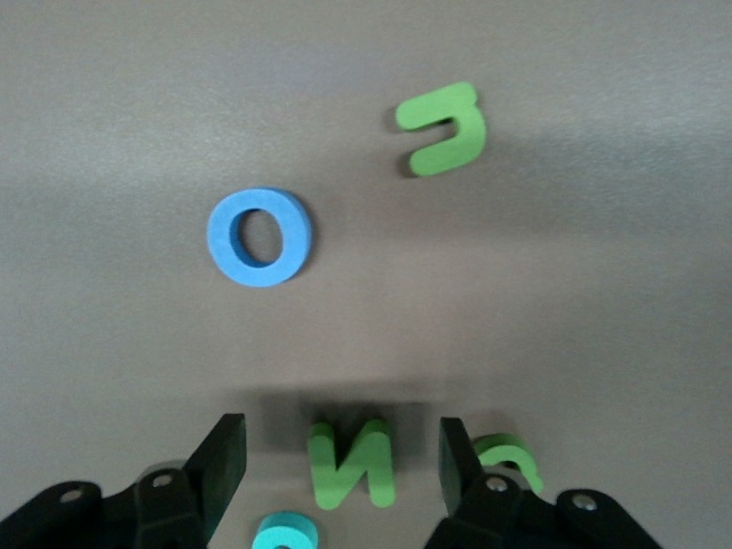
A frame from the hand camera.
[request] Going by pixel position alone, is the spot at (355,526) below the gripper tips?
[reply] Yes.
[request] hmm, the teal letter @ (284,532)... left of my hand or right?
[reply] That's left.
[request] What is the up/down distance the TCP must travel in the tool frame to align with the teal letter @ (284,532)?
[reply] Nudge it 3.2 cm down.
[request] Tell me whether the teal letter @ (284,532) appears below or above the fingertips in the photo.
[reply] In the photo, the teal letter @ (284,532) is below the fingertips.
